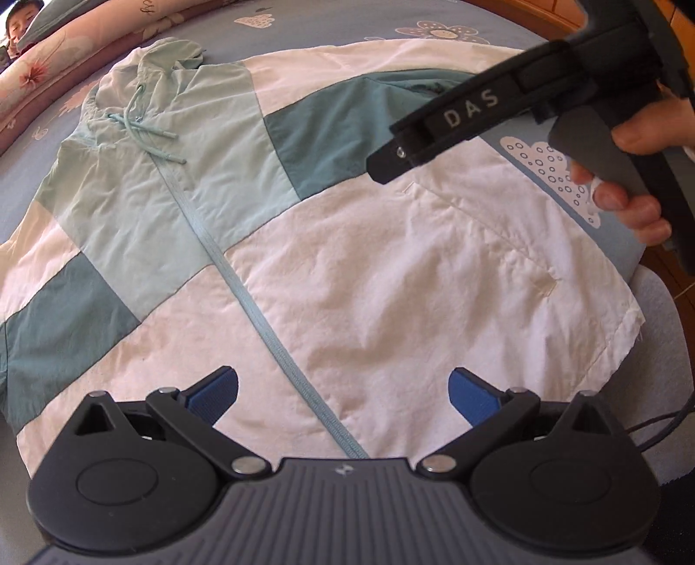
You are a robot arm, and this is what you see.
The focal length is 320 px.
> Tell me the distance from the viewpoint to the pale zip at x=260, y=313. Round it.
21cm
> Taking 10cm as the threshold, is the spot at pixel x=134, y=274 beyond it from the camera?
Yes
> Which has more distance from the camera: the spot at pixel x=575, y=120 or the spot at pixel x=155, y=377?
The spot at pixel x=155, y=377
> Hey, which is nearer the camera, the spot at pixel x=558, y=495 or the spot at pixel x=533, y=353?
The spot at pixel x=558, y=495
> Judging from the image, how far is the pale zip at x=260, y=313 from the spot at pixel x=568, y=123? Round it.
21cm
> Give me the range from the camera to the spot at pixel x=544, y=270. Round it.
21cm
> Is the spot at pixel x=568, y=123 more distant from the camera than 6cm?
Yes
